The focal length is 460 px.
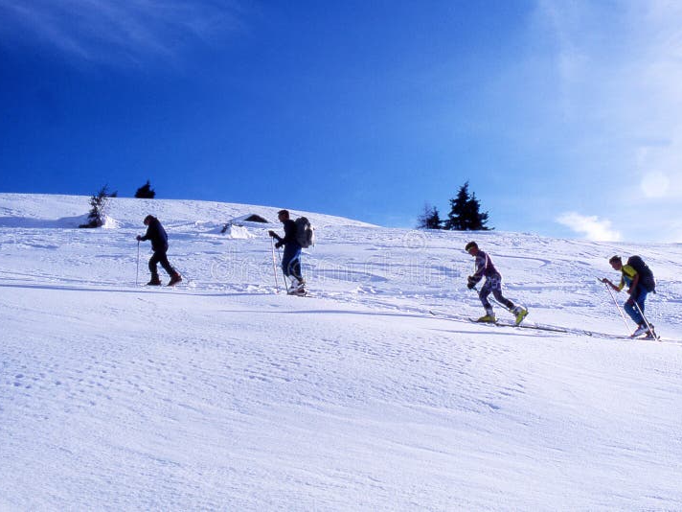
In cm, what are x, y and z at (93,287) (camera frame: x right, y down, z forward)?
(-431, 54, 818)

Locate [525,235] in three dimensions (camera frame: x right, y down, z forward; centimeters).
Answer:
(965, -107, 2377)

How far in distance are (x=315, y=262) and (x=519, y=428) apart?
12.1 m

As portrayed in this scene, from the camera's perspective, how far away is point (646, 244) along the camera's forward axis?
25033mm

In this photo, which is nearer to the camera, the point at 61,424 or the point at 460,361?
the point at 61,424

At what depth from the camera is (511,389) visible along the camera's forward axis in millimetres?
3313

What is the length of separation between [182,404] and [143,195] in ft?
167

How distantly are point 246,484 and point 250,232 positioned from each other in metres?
20.5

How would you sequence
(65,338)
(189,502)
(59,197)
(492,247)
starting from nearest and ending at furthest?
1. (189,502)
2. (65,338)
3. (492,247)
4. (59,197)

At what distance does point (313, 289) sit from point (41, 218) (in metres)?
24.0

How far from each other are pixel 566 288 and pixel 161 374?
1186 cm

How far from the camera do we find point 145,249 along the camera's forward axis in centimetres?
1575

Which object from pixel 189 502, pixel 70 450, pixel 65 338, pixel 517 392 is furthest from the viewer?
pixel 65 338

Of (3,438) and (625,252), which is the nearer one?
(3,438)

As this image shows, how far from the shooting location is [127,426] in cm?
235

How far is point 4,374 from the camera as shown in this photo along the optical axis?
2924 mm

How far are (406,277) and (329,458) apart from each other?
10.9 metres

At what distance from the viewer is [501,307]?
33.9ft

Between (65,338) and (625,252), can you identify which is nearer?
(65,338)

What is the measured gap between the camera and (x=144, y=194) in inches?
1932

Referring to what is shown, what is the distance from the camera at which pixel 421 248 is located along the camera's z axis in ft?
57.7

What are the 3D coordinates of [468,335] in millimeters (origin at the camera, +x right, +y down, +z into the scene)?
(1481, 914, 5275)

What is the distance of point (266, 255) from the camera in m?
15.2
